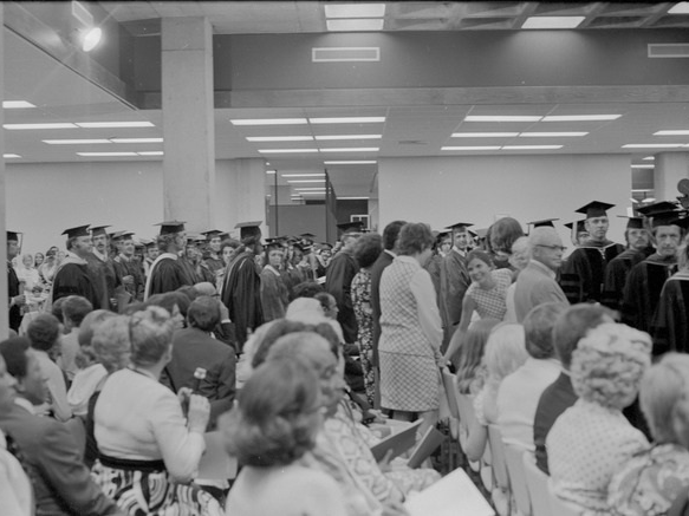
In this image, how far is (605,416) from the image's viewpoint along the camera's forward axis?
2467mm

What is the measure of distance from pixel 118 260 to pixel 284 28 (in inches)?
144

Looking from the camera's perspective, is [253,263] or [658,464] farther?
[253,263]

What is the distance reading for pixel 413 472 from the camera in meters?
3.20

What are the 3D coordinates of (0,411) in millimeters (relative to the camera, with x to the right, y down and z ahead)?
(-912, 408, 2313)

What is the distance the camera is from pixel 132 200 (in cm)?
1799

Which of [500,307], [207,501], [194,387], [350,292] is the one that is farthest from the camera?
[350,292]

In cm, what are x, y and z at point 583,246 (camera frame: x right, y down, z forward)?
(199, -10, 723)

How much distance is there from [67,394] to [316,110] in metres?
8.45

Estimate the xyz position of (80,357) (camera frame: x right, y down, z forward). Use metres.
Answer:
(-1.22, 0.46, 4.05)

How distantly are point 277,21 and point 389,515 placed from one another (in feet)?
29.5

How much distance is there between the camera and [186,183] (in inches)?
416

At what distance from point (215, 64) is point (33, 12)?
29.4 ft

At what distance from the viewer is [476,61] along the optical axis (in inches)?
442

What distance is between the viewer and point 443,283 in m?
7.39

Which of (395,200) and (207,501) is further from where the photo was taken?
(395,200)

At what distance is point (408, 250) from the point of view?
5330 millimetres

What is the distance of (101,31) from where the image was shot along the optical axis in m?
7.95

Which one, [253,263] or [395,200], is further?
[395,200]

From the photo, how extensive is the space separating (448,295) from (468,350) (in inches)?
124

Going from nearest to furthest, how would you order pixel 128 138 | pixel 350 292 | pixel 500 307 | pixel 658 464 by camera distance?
pixel 658 464, pixel 500 307, pixel 350 292, pixel 128 138

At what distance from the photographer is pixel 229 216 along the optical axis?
1728cm

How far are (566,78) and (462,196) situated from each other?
6.19m
